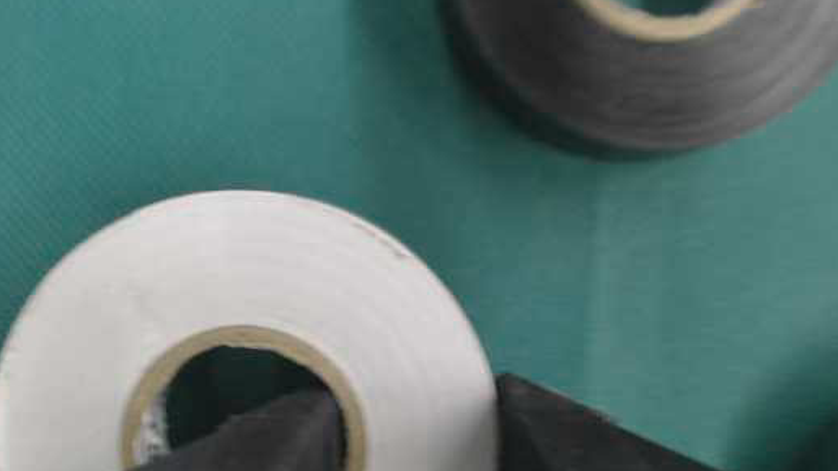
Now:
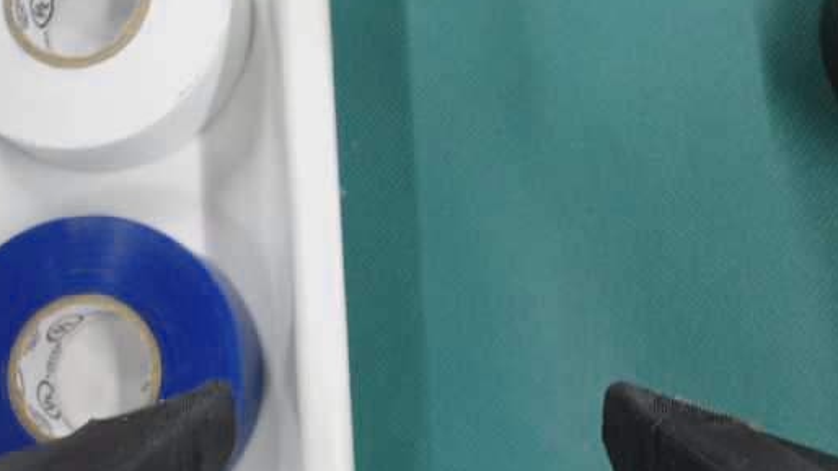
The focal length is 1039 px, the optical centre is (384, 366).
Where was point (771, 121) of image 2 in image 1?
[346, 50]
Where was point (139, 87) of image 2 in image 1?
out of view
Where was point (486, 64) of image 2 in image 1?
out of view
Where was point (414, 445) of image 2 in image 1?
out of view
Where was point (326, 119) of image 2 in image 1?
out of view
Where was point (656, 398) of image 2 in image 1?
on the gripper
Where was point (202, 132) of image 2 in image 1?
out of view
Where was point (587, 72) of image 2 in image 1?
out of view
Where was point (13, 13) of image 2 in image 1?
out of view
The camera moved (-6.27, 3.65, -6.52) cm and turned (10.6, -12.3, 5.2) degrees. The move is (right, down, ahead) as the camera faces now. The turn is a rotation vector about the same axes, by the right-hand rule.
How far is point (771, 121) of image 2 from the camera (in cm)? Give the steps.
Match in image 1: (346, 50)
Lens distortion: small
With the camera's turn undone = (346, 50) rotated by (-10.6, 12.3, -5.2) degrees = (549, 243)
Shift in x = 549 - 771 = -222 px
Pixels from centre = 549 - 384 = 165 px
Depth = (focal length * move right - pixels from centre * move ahead) / shift = (1039 * (-6.27) - 165 * (-6.52)) / (-222) = (-6514.53 - (-1075.8)) / (-222) = -5438.73 / (-222) = 24.5 cm
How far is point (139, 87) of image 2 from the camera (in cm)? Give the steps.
Match in image 1: out of view, so can't triangulate
Estimated depth ≈ 24.4 cm
